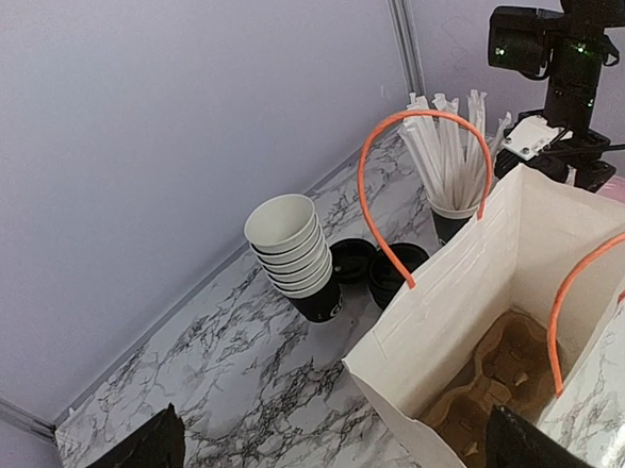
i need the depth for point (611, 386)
Approximately 30.8 cm.
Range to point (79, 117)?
Approximately 44.4 cm.
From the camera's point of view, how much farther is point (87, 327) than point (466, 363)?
Approximately 20.5 cm.
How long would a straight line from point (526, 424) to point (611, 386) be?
Approximately 41.9 cm.
